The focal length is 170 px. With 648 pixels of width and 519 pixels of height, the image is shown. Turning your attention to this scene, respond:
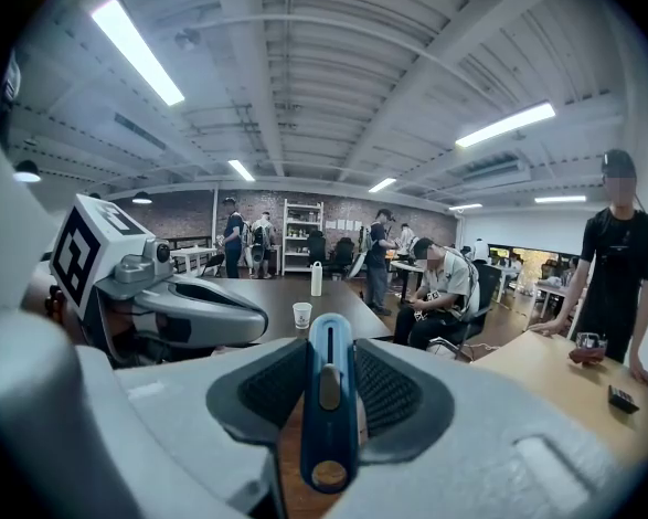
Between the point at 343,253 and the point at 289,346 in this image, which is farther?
the point at 343,253

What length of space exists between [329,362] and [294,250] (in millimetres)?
4131

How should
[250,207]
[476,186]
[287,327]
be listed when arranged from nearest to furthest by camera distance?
1. [287,327]
2. [476,186]
3. [250,207]

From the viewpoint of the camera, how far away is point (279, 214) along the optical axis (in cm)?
413.2

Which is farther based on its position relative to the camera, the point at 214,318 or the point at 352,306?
the point at 352,306

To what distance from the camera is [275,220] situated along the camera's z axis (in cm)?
413.5

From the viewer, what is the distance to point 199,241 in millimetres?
3805

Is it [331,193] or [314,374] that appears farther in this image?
[331,193]

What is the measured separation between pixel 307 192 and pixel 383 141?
227.9 cm

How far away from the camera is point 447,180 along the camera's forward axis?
305.9 cm

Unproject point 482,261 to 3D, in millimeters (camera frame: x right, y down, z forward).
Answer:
(3614, 22, 2868)

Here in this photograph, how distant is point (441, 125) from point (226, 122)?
3132 millimetres

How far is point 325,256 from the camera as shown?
3.910 meters

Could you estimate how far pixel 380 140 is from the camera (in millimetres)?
2310

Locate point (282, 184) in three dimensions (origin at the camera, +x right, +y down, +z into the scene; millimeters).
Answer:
(-1081, -1897, 3999)

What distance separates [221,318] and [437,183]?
4683 mm

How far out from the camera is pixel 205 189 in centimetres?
370.3

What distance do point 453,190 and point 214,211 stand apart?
5921mm

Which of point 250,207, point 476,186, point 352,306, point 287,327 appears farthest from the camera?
point 250,207

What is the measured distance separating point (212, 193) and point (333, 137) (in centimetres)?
334.0

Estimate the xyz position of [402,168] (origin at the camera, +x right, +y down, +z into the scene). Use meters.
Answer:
(1.701, -2.021, 3.172)

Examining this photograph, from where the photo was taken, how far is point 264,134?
215.5cm

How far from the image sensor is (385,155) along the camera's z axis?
275.1 cm
